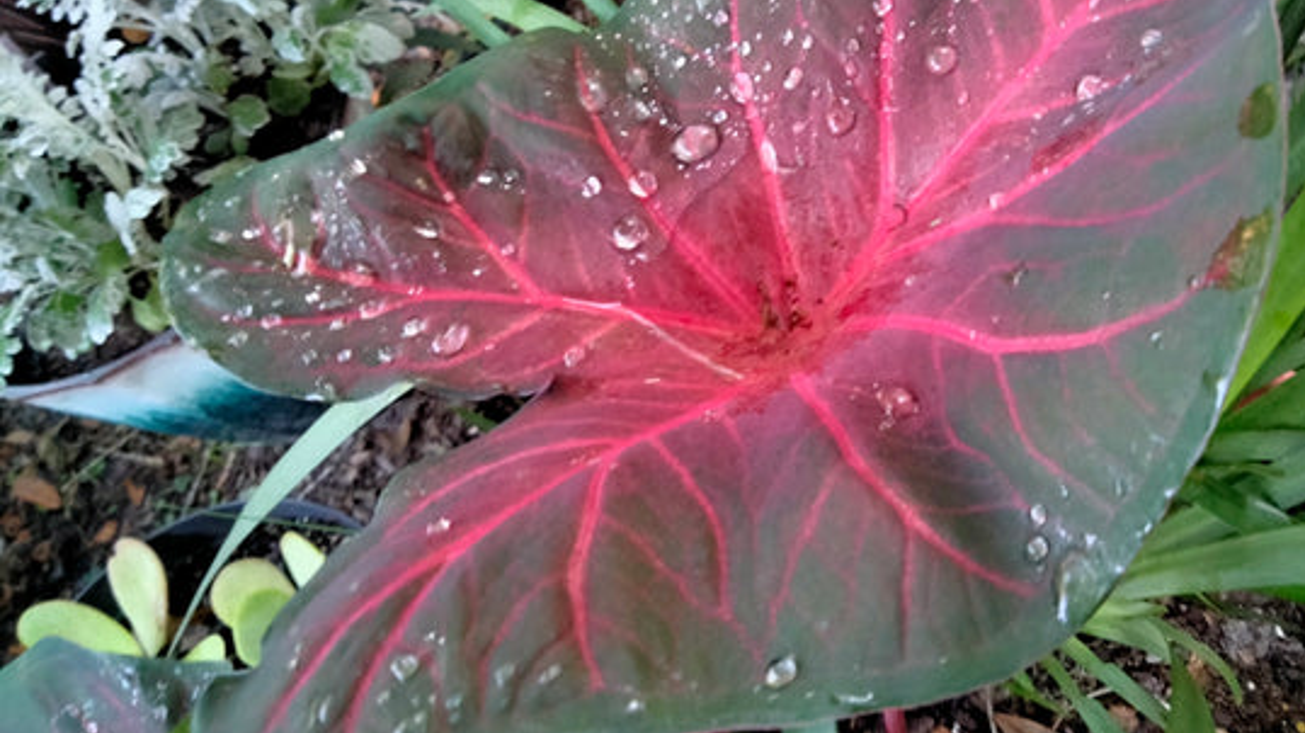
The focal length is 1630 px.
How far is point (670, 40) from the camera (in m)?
0.439
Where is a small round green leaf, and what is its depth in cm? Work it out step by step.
Location: (76, 627)
Opposite edges: (20, 617), (134, 639)
Apparent size = sqrt((134 - 20)^2 + (639 - 617)^2) = 116 px
True size ≈ 4.5 cm
Depth = focal length * true size / apparent size = 1630 * 4.5 / 116 = 63.2 cm
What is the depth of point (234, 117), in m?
0.664
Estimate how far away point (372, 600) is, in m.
0.381
